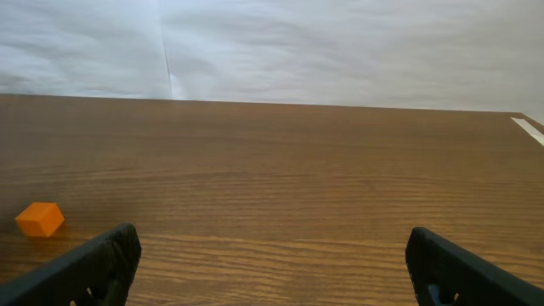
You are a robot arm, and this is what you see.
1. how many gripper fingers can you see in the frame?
Two gripper fingers
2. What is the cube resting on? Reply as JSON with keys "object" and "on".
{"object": "cube", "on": "wooden table"}
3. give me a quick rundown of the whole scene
A brown wood-grain tabletop fills most of the view, with a small orange cube near the left edge. Two black gripper fingers come in from the bottom corners, and a white sheet-like backdrop is behind the table.
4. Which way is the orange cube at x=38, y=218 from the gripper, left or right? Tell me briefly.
I'd say left.
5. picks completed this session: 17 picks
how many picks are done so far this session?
17 picks have been completed so far this session.
